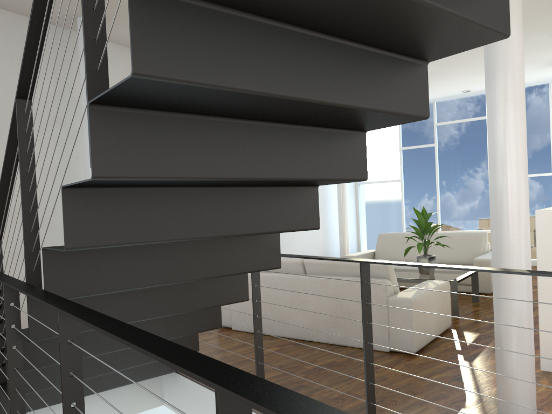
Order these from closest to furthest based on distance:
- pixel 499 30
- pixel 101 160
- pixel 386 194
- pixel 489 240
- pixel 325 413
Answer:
pixel 325 413, pixel 101 160, pixel 499 30, pixel 489 240, pixel 386 194

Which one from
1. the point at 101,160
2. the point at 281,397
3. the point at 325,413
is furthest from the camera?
the point at 101,160

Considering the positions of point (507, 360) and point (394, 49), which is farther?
point (507, 360)

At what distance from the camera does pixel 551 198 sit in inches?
249

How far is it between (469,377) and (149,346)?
7.20ft

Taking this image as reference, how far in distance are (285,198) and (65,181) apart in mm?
2602

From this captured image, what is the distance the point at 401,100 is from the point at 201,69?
0.64 m

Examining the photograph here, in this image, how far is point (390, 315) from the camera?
2.92 meters

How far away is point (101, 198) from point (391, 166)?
6719mm

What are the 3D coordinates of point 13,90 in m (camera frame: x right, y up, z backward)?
(-1.87, 0.91, -3.39)

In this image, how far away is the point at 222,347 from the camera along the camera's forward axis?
10.5 feet

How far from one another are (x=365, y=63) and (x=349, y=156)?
379 millimetres

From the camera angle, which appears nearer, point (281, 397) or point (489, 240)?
point (281, 397)

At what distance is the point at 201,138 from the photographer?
1.22 m

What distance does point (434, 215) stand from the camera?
7.21 meters

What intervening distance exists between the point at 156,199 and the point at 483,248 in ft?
14.9

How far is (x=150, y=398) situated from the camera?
9.61ft

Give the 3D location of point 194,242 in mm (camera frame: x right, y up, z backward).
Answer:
(-300, -86, -1754)

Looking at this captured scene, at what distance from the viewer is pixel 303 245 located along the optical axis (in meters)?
6.52

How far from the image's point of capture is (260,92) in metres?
1.03

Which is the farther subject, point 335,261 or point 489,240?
point 489,240

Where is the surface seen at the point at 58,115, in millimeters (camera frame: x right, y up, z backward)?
(-1670, 802, -3668)

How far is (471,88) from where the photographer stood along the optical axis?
6366mm
